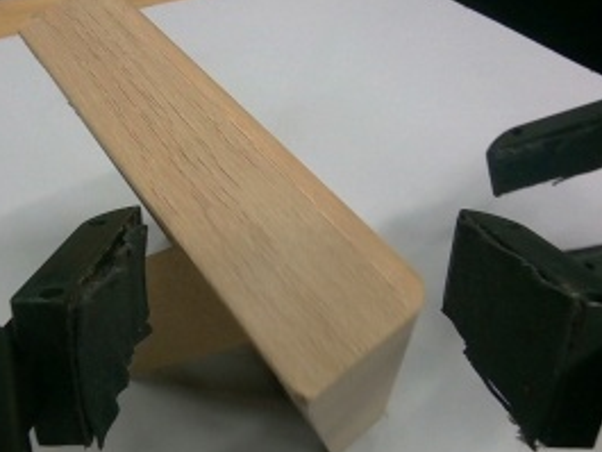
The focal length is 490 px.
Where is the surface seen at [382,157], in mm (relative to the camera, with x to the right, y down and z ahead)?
(48, -41, 304)

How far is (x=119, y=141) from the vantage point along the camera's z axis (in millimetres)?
101

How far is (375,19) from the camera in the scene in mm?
440

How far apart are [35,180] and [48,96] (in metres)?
0.072

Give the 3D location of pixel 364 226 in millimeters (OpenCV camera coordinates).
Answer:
(11, 0, 90)

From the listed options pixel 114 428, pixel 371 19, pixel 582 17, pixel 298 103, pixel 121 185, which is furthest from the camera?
pixel 582 17

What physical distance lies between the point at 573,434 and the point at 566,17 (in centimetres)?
71.7

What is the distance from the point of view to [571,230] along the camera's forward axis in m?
0.295

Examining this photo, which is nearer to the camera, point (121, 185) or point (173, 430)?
point (173, 430)

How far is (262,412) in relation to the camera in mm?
184

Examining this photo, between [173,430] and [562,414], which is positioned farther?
[173,430]

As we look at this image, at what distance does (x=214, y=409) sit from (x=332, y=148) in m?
0.173

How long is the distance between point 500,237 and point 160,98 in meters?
0.074

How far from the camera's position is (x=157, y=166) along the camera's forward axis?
3.83 inches

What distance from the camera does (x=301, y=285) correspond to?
0.083 meters

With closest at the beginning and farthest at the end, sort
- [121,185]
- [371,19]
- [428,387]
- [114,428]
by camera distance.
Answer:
[114,428] → [428,387] → [121,185] → [371,19]

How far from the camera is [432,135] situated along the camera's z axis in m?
0.331

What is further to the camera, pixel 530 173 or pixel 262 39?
pixel 262 39

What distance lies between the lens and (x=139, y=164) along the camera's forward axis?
98mm

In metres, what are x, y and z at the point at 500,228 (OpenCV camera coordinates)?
(0.034, 0.000, 0.089)

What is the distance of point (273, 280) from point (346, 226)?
0.054 feet

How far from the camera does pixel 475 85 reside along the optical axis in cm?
39.0

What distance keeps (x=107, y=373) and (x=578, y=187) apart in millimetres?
325
